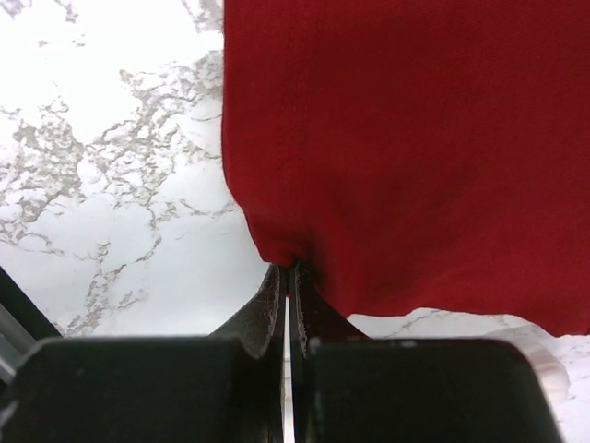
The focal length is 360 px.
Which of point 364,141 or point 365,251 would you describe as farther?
point 365,251

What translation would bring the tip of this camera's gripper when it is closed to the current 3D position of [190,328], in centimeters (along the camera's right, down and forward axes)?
(-4.8, 3.0, 2.4)

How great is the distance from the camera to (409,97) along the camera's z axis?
11.2 cm

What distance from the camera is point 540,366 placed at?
0.561ft

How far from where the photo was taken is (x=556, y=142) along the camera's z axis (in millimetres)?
123

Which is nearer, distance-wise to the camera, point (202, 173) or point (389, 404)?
point (389, 404)

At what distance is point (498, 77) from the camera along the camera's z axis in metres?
0.109

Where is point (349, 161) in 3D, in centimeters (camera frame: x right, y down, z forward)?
(1.9, -2.1, 12.4)

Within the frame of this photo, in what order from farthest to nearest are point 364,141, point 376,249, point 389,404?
point 376,249
point 364,141
point 389,404

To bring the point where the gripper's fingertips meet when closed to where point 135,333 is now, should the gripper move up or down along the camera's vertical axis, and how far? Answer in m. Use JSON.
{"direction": "down", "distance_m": 0.033}

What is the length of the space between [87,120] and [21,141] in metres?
0.024

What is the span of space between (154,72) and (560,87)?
0.124 m

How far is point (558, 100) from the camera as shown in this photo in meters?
0.114

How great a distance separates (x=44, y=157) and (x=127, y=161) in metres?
0.027

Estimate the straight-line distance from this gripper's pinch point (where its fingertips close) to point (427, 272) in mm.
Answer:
59

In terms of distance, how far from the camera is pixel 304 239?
5.54 inches

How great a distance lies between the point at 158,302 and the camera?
16.1 centimetres

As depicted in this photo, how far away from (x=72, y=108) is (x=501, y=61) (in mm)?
131

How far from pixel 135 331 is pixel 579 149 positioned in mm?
199

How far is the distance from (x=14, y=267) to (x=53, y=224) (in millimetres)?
33

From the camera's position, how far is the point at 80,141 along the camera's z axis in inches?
4.56

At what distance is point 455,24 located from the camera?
0.100 m

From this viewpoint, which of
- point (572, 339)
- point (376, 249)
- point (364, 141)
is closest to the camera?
point (364, 141)

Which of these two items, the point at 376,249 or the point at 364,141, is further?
the point at 376,249

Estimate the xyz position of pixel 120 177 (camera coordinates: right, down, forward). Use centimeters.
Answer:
(-6.0, -1.5, 12.4)

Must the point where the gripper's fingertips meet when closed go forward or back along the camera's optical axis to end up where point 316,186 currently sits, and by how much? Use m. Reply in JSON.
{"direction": "back", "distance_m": 0.021}

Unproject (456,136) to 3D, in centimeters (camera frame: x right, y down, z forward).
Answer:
(5.5, -2.9, 12.0)
